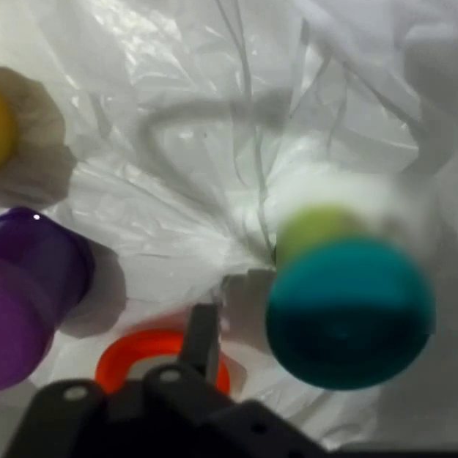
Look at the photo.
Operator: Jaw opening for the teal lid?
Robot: 0.051 m.
